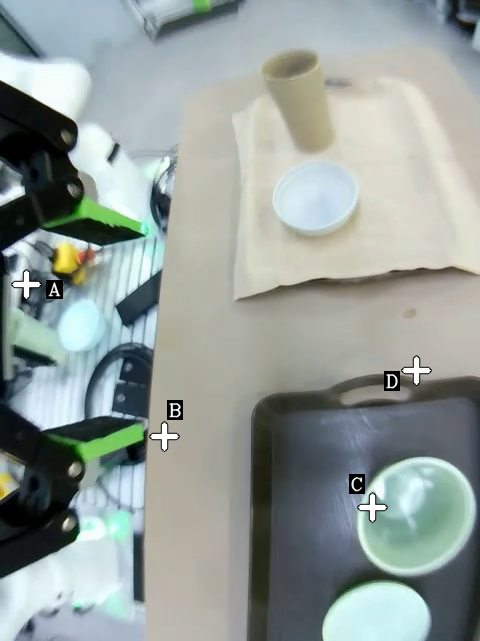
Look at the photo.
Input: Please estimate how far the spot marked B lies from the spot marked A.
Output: 645 mm
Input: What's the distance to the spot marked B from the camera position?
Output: 476 mm
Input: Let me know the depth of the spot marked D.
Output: 391 mm
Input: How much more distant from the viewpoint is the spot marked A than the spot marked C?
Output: 508 mm
